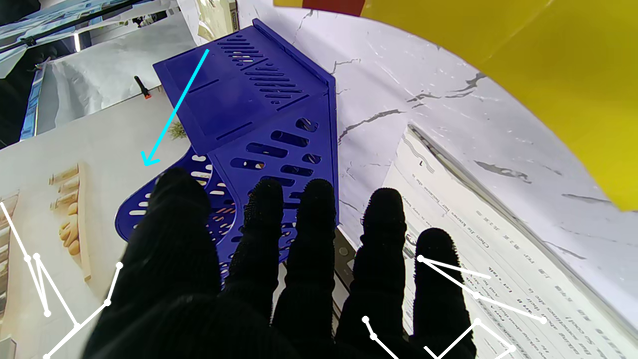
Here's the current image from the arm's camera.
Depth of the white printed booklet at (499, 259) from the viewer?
0.161 m
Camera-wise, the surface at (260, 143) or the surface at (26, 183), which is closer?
the surface at (260, 143)
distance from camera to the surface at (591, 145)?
0.086 m
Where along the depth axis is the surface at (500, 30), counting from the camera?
0.086 m
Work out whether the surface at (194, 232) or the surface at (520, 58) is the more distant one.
the surface at (520, 58)
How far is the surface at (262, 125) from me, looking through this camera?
0.221 m
